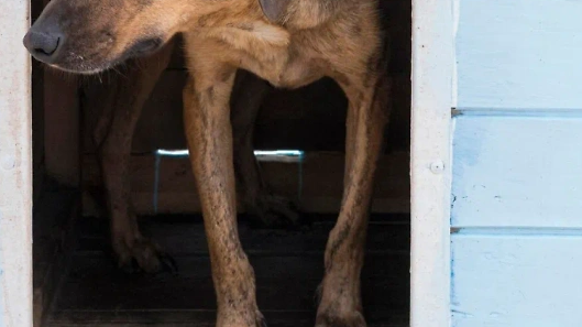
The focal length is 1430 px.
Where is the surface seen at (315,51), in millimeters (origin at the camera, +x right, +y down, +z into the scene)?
(58, -270, 3426)

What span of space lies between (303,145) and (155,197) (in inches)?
21.0

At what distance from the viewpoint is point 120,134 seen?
13.7 feet

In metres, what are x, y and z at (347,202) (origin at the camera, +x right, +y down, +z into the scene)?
(0.14, 0.10, 3.55)

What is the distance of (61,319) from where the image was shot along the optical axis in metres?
3.78

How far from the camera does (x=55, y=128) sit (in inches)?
182

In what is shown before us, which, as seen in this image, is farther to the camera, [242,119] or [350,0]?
[242,119]

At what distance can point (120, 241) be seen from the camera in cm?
421

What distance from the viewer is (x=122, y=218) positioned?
422cm

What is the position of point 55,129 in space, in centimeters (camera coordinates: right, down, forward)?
(-76, -11, 461)

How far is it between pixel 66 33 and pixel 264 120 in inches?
80.9

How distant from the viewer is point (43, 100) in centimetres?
455

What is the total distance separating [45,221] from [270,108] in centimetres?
105

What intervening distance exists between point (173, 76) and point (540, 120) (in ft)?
7.03

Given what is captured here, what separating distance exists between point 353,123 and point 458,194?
0.70 metres

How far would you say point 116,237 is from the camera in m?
4.21

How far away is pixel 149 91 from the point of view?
13.7ft

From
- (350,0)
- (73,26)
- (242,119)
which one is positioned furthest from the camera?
(242,119)

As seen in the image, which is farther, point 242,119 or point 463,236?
point 242,119

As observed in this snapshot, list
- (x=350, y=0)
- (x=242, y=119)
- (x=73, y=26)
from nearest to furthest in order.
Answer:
1. (x=73, y=26)
2. (x=350, y=0)
3. (x=242, y=119)

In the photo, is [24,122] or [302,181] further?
[302,181]

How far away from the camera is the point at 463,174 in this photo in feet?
9.54

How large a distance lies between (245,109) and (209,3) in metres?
1.35
